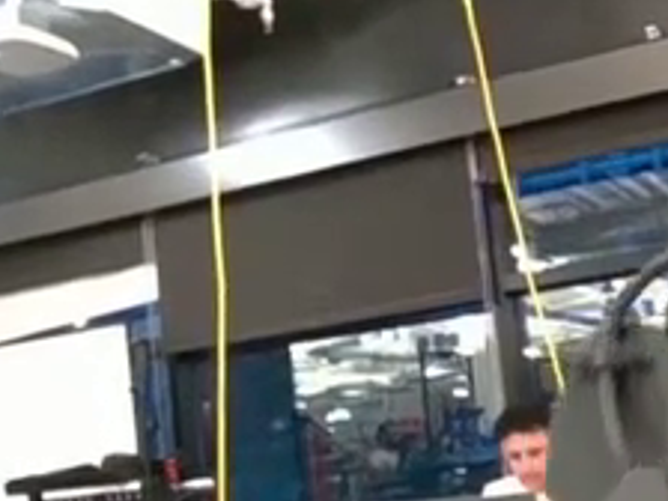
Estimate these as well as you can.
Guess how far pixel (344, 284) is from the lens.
352.3 cm, roughly.
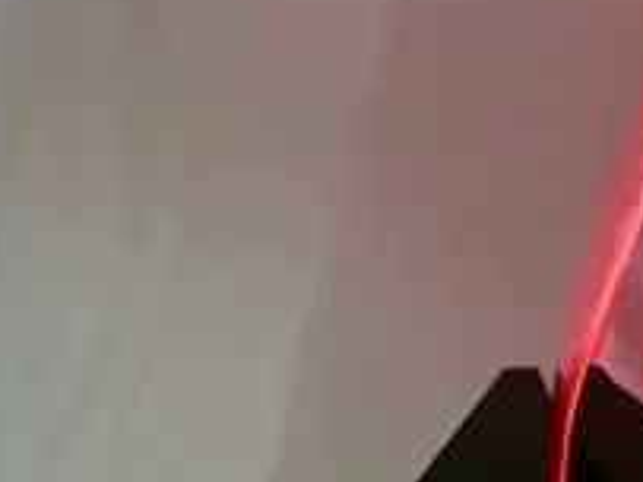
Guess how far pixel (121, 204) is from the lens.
14.1 cm, roughly.
